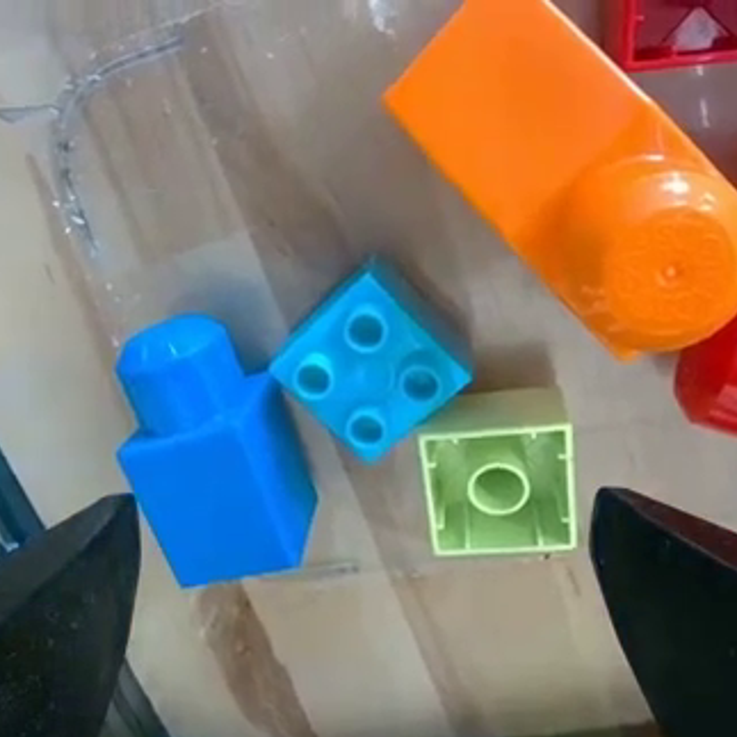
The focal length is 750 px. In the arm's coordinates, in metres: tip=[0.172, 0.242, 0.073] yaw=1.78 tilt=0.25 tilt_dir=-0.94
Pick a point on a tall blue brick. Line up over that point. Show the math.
Tall blue brick: at (208, 471)
Spot straight below the gripper: (424, 383)
Offset right in the image ≈ -0.045 m
Offset up in the image ≈ -0.022 m
Image right, in the arm's axes = (cos(yaw), sin(yaw)) = (cos(1.78), sin(1.78)) = (-0.208, 0.978)
Image up, in the arm's axes = (-sin(yaw), cos(yaw)) = (-0.978, -0.208)
Move = offset right × image right + offset up × image up = -0.045 × (-0.208, 0.978) + (-0.022) × (-0.978, -0.208) = (0.031, -0.039) m
Goal = tip + move = (0.172, 0.242) + (0.031, -0.039) = (0.203, 0.203) m
Length of the move = √(0.031² + (-0.039)²) = 0.050 m
Lined up before the move (within 0.02 m)? 0.050 ≥ 0.02, so no
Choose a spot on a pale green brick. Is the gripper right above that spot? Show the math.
Pale green brick: at (496, 489)
Spot straight below the gripper: (424, 383)
Offset right in the image ≈ 0.018 m
Offset up in the image ≈ -0.025 m
Image right, in the arm's axes = (cos(yaw), sin(yaw)) = (cos(1.78), sin(1.78)) = (-0.208, 0.978)
Image up, in the arm's axes = (-sin(yaw), cos(yaw)) = (-0.978, -0.208)
Move = offset right × image right + offset up × image up = 0.018 × (-0.208, 0.978) + (-0.025) × (-0.978, -0.208) = (0.021, 0.023) m
Goal = tip + move = (0.172, 0.242) + (0.021, 0.023) = (0.193, 0.265) m
Length of the move = √(0.021² + 0.023²) = 0.031 m
Lined up (within 0.02 m)? 0.031 ≥ 0.02, so no
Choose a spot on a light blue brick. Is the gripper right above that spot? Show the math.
Light blue brick: at (368, 361)
Spot straight below the gripper: (424, 383)
Offset right in the image ≈ -0.012 m
Offset up in the image ≈ 0.002 m
Image right, in the arm's axes = (cos(yaw), sin(yaw)) = (cos(1.78), sin(1.78)) = (-0.208, 0.978)
Image up, in the arm's axes = (-sin(yaw), cos(yaw)) = (-0.978, -0.208)
Move = offset right × image right + offset up × image up = -0.012 × (-0.208, 0.978) + 0.002 × (-0.978, -0.208) = (0.001, -0.012) m
Goal = tip + move = (0.172, 0.242) + (0.001, -0.012) = (0.173, 0.230) m
Length of the move = √(0.001² + (-0.012)²) = 0.012 m
Lined up (within 0.02 m)? 0.012 < 0.02, so yes
